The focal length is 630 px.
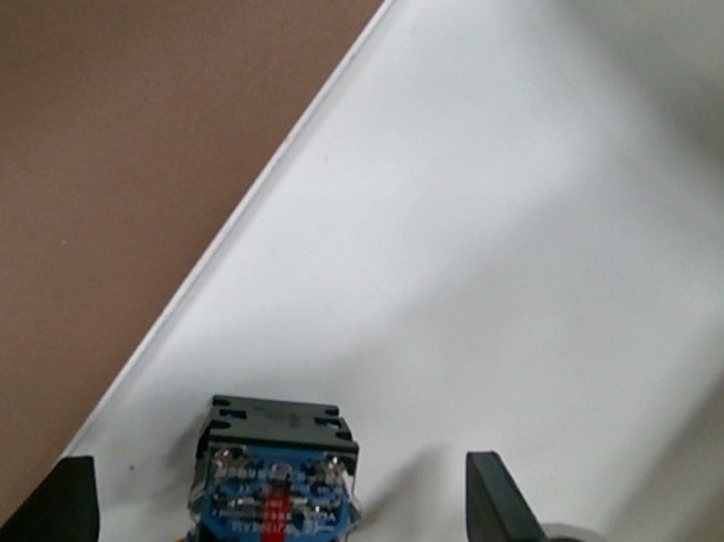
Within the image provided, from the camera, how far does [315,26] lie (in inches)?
11.23

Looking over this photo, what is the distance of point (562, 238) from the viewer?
170 mm

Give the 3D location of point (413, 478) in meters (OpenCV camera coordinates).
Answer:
(0.013, 0.055, 0.170)

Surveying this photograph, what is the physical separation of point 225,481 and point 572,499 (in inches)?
4.03

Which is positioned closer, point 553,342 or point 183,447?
point 183,447

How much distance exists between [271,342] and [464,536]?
0.080 m

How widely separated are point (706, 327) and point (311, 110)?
12.5 centimetres

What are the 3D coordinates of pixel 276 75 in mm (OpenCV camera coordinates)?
(-40, -91, 286)

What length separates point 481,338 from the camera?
16.9 cm

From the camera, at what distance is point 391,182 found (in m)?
0.152

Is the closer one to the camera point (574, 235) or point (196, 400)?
point (196, 400)

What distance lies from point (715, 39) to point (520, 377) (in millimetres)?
96

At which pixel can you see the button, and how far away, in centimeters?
[269,508], 13.3 centimeters

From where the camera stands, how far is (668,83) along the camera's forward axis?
0.166 meters

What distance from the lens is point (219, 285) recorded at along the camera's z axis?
5.54 inches

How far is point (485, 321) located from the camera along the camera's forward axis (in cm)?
16.8

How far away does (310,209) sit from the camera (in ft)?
0.477

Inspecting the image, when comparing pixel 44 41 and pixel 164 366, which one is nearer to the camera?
pixel 164 366
